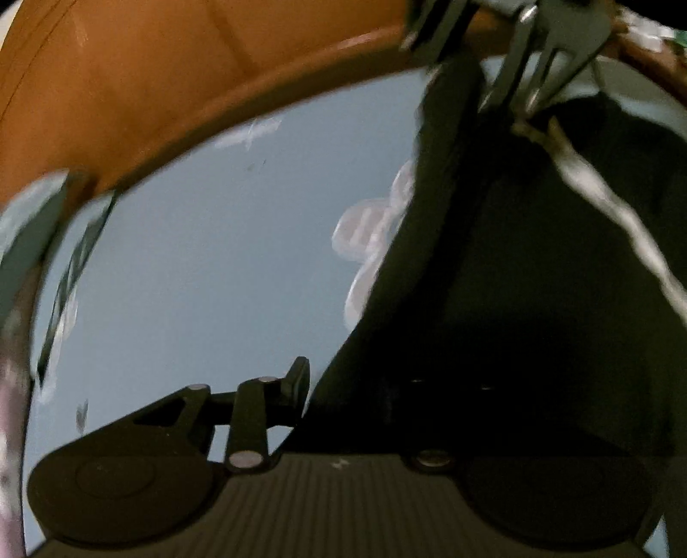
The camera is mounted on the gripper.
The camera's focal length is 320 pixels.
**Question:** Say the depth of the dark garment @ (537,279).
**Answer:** 16.5 cm

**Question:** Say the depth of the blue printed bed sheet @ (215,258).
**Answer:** 29.4 cm

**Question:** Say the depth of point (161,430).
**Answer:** 6.4 cm

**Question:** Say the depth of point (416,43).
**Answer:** 15.9 cm

